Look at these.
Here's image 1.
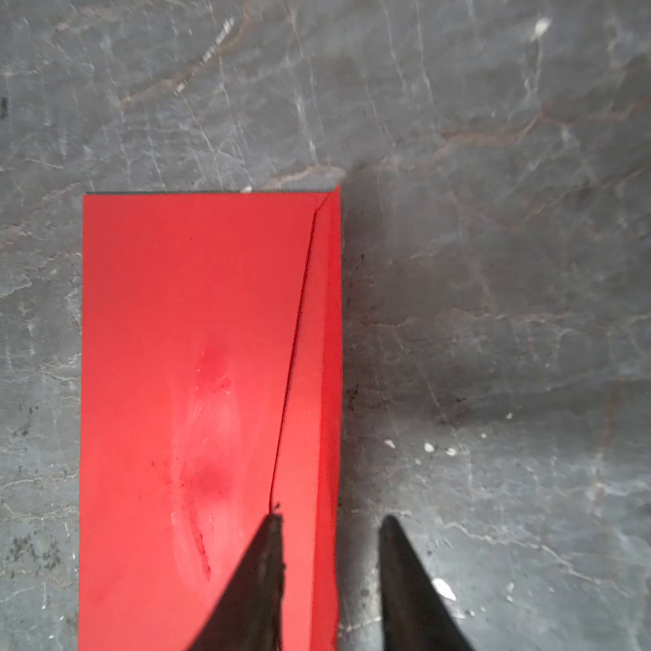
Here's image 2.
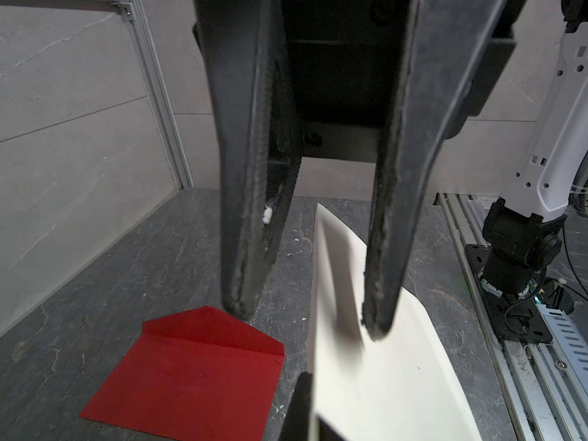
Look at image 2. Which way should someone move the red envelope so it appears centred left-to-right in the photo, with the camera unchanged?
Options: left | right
right
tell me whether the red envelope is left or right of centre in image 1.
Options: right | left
left
